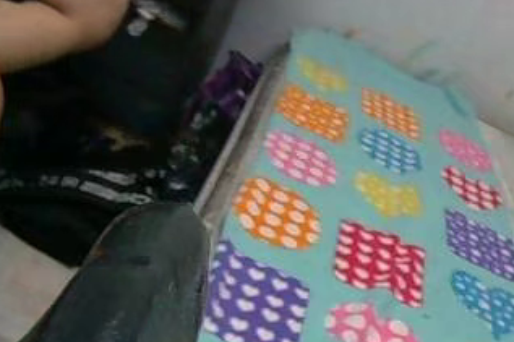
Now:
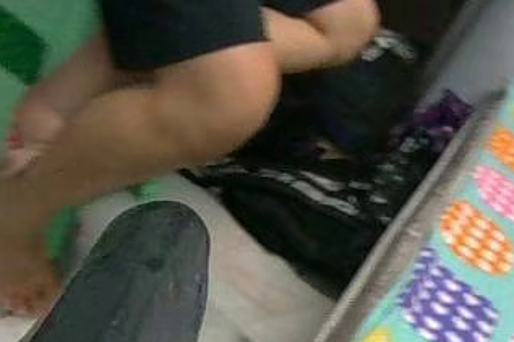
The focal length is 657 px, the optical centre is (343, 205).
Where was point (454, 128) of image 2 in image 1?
[246, 92]
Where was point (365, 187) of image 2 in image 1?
[161, 174]
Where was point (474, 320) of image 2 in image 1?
[284, 306]
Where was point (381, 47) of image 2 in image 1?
[146, 19]
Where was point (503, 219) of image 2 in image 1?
[303, 185]
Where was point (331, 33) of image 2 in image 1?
[74, 13]
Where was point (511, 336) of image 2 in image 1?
[328, 312]
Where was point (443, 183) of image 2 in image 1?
[235, 161]
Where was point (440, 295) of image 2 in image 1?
[244, 290]
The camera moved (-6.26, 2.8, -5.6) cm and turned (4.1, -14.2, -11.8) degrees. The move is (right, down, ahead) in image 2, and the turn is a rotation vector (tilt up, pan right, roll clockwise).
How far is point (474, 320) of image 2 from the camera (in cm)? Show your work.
Same point in image 1: (284, 306)
Lens distortion: small
Without the rotation = (284, 306) rotated by (-4.1, 14.2, 11.8) degrees = (422, 358)
Parallax in x = 422 - 474 = -52 px
Pixels from centre = 422 - 343 = 79 px
Depth = (focal length · move right - pixels from centre · move ahead) / parallax = (657 · (-6.26) - 79 · (-5.6)) / (-52) = (-4112.82 - (-442.4)) / (-52) = -3670.42 / (-52) = 70.6 cm
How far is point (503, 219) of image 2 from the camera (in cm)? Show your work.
Same point in image 1: (303, 185)
Lens distortion: small
Without the rotation = (303, 185) rotated by (-4.1, 14.2, 11.8) degrees = (466, 241)
Parallax in x = 466 - 503 = -37 px
Pixels from centre = 466 - 343 = 123 px
Depth = (focal length · move right - pixels from centre · move ahead) / parallax = (657 · (-6.26) - 123 · (-5.6)) / (-37) = (-4112.82 - (-688.8)) / (-37) = -3424.02 / (-37) = 92.5 cm
